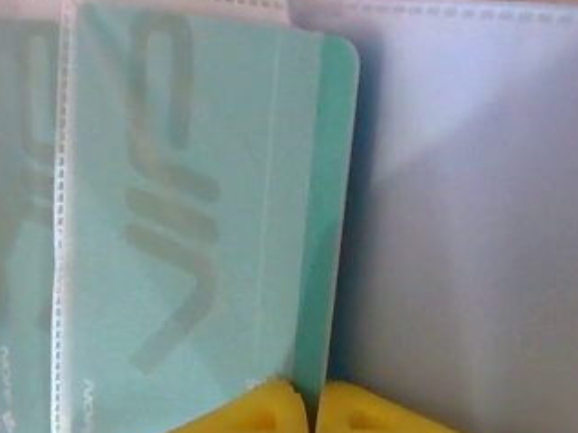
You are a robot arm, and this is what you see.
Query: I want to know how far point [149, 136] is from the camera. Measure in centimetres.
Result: 10.4
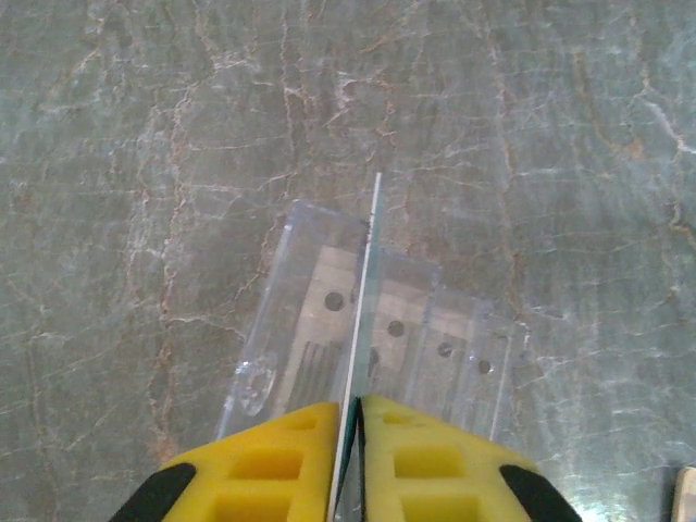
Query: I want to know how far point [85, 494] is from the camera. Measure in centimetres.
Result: 18.7
